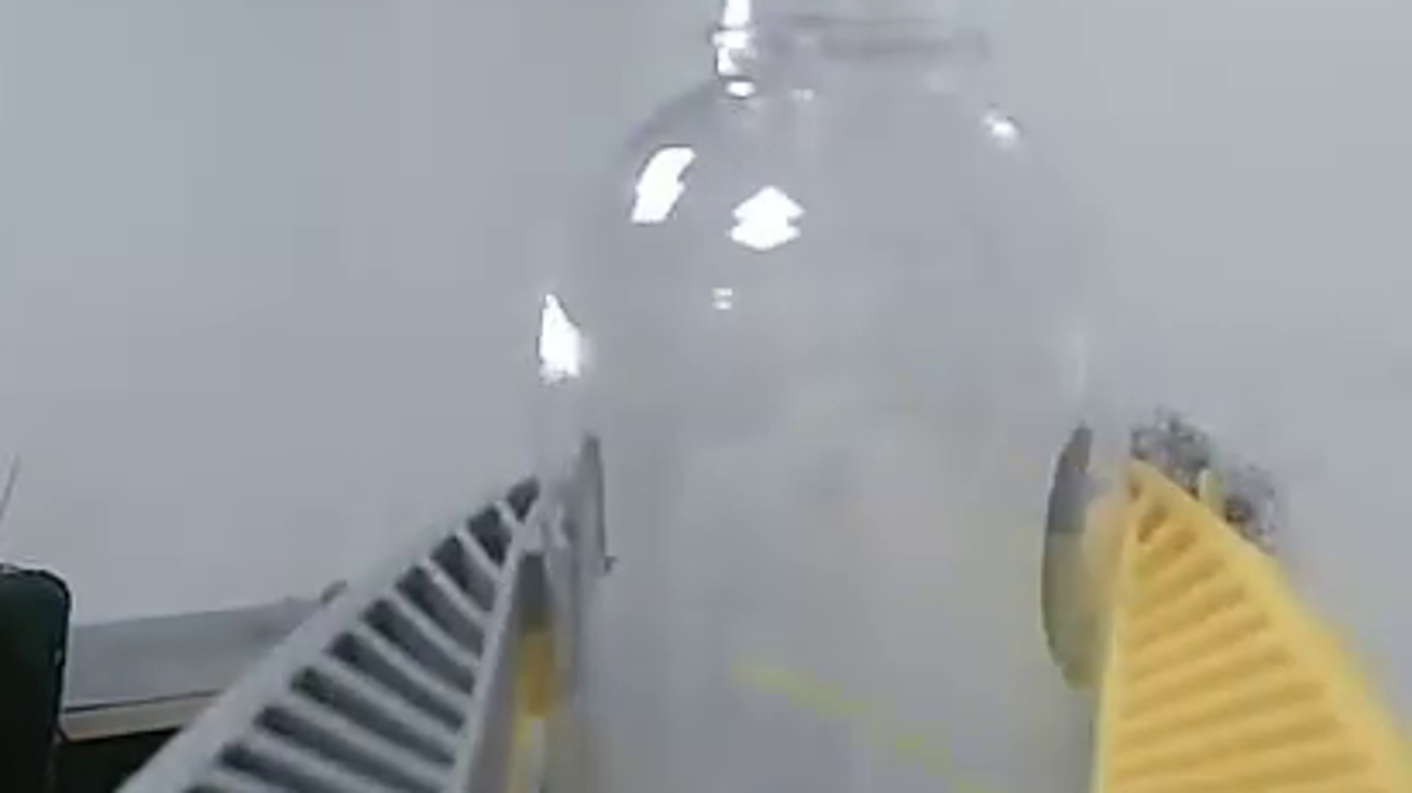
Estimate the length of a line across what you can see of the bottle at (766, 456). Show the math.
True size ≈ 4.6 cm
Edge pixels: (546, 461), (1085, 451)
Size in the image = √((1085 − 546)² + (461 − 451)²) = 539 px
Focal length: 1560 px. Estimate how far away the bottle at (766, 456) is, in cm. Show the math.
Distance from the camera = focal length × true size / size in the image = 1560 × 4.6 / 539 = 13.3 cm
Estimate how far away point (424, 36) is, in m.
2.132
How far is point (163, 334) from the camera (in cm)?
209.6
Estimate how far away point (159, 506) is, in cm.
208.4
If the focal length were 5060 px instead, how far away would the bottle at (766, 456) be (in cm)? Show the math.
Distance from the camera = focal length × true size / size in the image = 5060 × 4.6 / 539 = 43.2 cm
